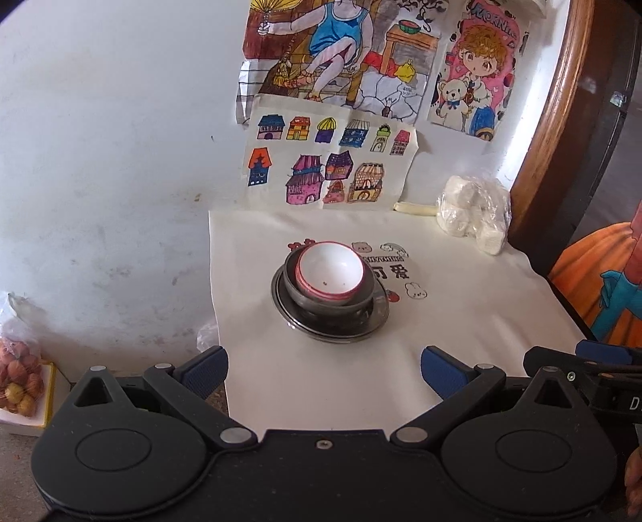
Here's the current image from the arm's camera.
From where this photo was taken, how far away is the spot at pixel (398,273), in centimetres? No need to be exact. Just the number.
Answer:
53
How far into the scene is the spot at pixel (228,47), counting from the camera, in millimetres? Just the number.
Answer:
362
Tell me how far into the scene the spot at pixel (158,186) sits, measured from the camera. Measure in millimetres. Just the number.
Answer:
484
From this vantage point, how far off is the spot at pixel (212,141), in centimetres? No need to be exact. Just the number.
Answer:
47
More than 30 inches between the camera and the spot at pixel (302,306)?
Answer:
no
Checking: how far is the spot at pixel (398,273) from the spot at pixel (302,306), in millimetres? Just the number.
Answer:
231
